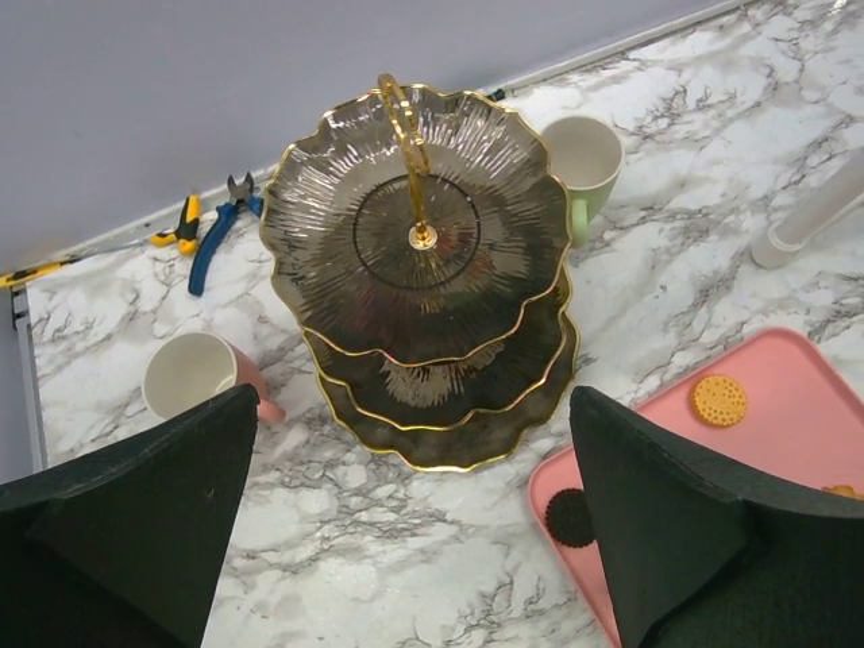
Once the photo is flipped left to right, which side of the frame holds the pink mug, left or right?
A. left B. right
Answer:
B. right
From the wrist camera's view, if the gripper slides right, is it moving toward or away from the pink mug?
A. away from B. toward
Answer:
A. away from
